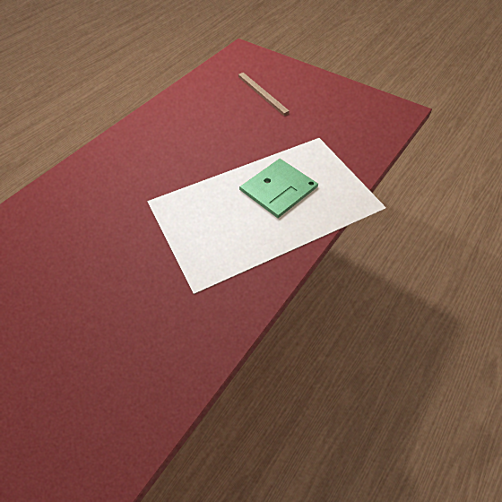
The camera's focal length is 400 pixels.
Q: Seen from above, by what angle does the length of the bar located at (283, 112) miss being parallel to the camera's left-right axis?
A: 56 deg
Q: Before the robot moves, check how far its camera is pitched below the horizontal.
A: 55 deg
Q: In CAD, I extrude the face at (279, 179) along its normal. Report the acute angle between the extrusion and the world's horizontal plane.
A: 90 deg
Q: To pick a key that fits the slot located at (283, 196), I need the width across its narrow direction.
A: 1.8 centimetres
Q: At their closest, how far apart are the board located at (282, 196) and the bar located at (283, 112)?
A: 16.4 centimetres
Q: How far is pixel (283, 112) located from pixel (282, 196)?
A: 27.8 centimetres
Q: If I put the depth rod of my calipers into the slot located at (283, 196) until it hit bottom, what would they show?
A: 0.3 centimetres
